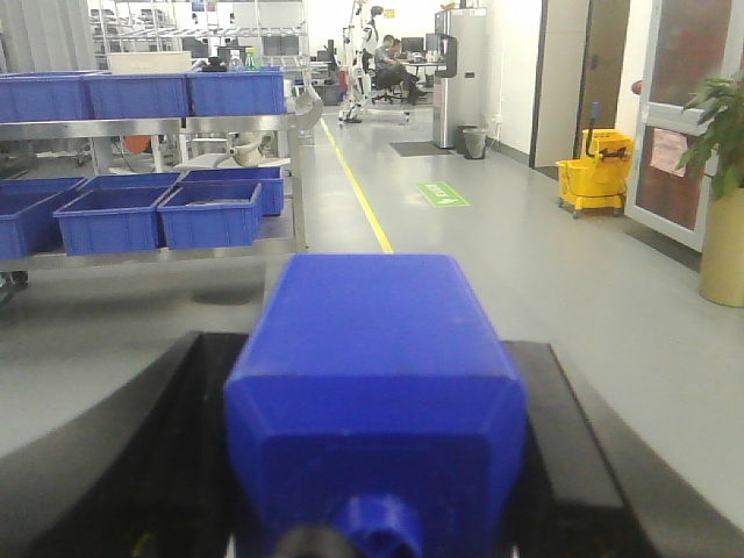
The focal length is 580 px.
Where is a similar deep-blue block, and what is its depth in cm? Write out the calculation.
Pixel: (379, 384)
Edges: (226, 405), (526, 405)
Apparent size = 526 - 226 = 300 px
Real size: about 4.2 cm
Distance from the camera = focal length * real size / apparent size = 580 * 4.2 / 300 = 8.1 cm
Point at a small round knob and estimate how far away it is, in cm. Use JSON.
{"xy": [381, 526], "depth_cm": 7.4}
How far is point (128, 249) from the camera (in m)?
1.999
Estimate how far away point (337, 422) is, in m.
0.076
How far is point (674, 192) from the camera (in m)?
3.010
